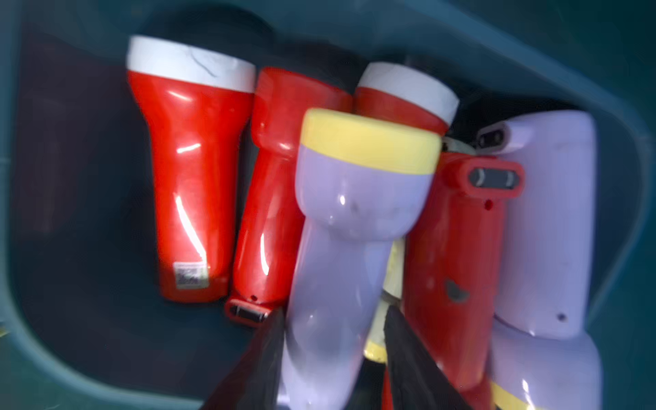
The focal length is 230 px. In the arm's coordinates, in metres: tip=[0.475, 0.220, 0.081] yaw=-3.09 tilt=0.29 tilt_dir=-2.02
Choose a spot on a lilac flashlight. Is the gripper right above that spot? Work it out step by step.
Lilac flashlight: pixel (354, 212)
Spot straight below the gripper: (328, 329)
Offset right in the image ≈ 0.007 m
Offset up in the image ≈ 0.050 m
Image right, in the arm's axes = (cos(yaw), sin(yaw)) = (cos(-3.09), sin(-3.09)) = (-0.999, -0.052)
Image up, in the arm's axes = (-sin(yaw), cos(yaw)) = (0.052, -0.999)
Move = offset right × image right + offset up × image up = 0.007 × (-0.999, -0.052) + 0.050 × (0.052, -0.999) = (-0.004, -0.050) m
Goal = tip + move = (0.475, 0.220) + (-0.004, -0.050) = (0.471, 0.170) m
Distance to move = √((-0.004)² + (-0.050)²) = 0.050 m
Lined up (within 0.02 m)? 0.050 ≥ 0.02, so no
